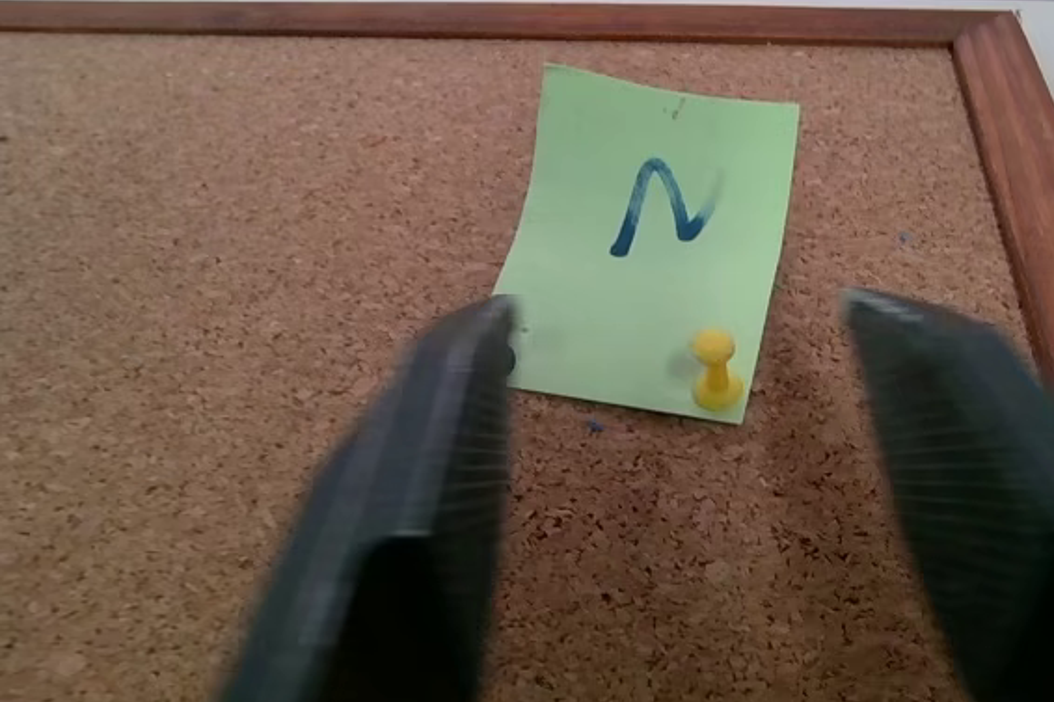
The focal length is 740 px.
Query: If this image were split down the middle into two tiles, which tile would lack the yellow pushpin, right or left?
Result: left
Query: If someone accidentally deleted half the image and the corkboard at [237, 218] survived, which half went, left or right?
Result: right
